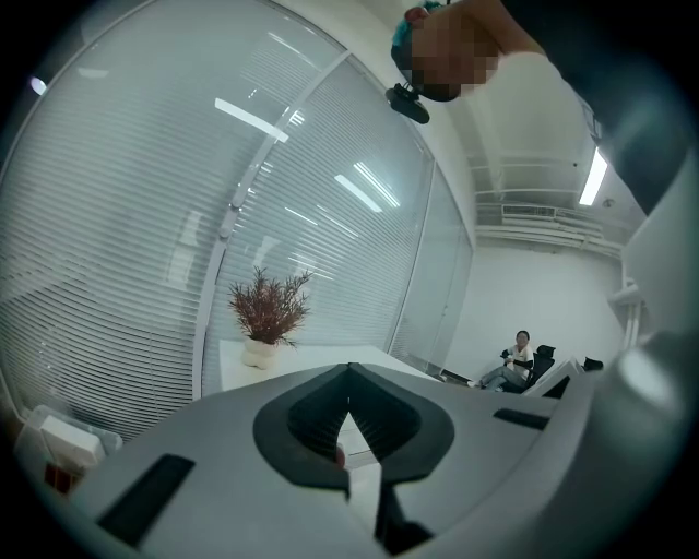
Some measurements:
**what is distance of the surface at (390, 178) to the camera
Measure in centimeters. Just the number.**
86.8

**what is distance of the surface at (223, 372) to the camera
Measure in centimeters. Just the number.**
30.0

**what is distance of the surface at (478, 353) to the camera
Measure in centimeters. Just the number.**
206.5

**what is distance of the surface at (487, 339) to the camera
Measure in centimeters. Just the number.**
204.1

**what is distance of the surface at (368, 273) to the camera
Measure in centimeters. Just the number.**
85.8

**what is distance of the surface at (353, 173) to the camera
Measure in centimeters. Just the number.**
69.9

